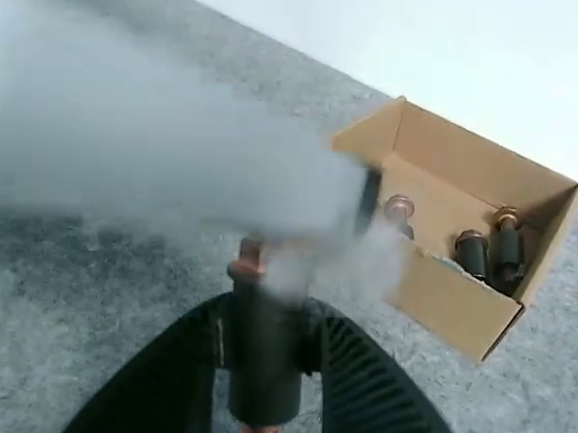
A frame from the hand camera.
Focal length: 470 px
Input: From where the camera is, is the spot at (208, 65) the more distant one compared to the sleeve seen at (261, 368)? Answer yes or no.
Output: yes
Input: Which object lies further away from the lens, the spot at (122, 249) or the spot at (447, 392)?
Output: spot at (122, 249)
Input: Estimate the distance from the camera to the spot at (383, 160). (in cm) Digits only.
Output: 39.2
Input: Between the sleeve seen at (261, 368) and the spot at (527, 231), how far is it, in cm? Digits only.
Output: 29.4
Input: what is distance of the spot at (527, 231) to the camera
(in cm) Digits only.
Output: 34.6
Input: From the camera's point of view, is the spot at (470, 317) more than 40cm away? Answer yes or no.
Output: no
